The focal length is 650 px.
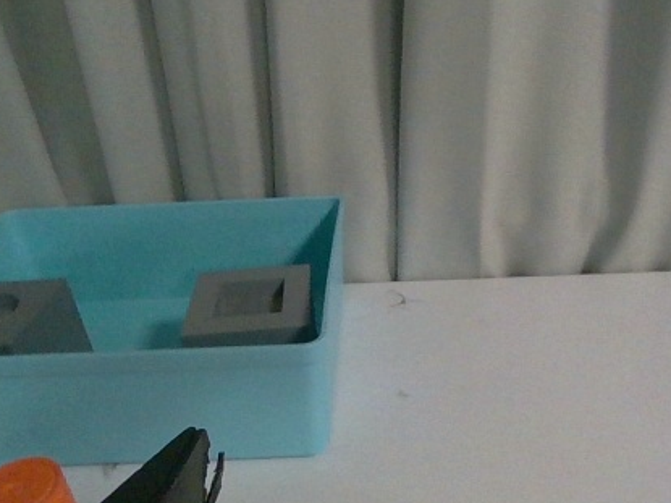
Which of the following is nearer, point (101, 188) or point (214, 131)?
point (214, 131)

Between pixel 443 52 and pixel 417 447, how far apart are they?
0.31 meters

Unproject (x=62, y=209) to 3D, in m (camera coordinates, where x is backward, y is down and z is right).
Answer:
(-0.622, -0.038, -0.252)

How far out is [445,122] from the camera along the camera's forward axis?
560mm

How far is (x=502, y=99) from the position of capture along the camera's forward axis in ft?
1.81

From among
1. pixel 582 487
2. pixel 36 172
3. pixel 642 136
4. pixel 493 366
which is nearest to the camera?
pixel 582 487

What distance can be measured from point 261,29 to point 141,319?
0.946 feet

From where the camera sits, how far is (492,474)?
42.2cm

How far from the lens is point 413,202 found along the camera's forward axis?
60.8 cm

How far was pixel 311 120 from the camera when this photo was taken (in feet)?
1.88

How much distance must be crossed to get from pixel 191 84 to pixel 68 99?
0.404 ft

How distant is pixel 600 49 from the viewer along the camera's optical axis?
546 mm

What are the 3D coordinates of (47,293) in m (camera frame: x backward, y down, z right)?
(-0.515, 0.033, -0.221)

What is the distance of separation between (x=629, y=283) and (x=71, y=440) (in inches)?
20.30

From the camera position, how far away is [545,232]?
0.63 m

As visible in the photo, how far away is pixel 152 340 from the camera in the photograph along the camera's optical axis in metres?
0.60

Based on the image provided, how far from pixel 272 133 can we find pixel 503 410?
0.32m

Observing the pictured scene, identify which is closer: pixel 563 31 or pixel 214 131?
pixel 563 31

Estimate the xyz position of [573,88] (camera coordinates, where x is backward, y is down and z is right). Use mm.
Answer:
(-558, -144, 209)

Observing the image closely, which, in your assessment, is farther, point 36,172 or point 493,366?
point 36,172

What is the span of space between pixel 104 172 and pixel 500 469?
0.45 meters

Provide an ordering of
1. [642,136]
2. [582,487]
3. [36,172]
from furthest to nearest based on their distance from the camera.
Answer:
[36,172]
[642,136]
[582,487]

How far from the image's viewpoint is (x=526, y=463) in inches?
16.87
